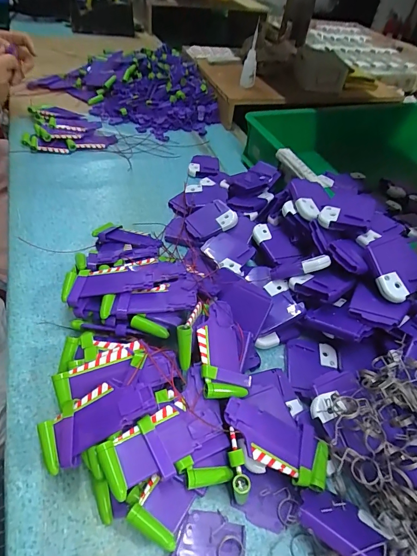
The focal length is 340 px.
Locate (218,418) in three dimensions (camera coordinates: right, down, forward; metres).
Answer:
(0.008, 0.111, 0.274)

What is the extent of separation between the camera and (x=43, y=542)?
241 millimetres

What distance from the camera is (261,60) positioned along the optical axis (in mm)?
733

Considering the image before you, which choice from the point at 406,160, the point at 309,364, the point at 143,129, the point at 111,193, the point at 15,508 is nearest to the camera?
the point at 15,508

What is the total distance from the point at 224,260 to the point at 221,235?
0.045m

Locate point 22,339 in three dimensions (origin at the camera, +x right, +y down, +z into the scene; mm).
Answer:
(-185, 62, 343)

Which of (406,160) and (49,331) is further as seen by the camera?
(406,160)

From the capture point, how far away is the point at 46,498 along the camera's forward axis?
0.848 feet

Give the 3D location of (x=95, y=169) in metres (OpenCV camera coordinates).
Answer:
(-0.182, -0.175, 0.555)

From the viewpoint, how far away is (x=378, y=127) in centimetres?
66.8

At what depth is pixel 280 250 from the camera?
1.361 ft

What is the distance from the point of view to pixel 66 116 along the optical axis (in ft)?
2.030

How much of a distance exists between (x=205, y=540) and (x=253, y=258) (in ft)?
0.903

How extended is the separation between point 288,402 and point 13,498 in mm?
231

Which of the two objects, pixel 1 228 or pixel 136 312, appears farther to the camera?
pixel 1 228

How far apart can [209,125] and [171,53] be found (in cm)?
21.3

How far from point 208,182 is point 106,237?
0.187m

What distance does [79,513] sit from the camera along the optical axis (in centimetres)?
25.4

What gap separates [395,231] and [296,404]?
8.14 inches

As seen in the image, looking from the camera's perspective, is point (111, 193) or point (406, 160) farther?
point (406, 160)

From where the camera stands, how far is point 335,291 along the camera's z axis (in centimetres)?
33.4

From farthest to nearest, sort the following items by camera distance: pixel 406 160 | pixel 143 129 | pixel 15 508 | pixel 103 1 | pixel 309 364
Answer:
pixel 103 1 > pixel 406 160 > pixel 143 129 > pixel 309 364 > pixel 15 508

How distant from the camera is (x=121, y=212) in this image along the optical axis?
1.605 ft
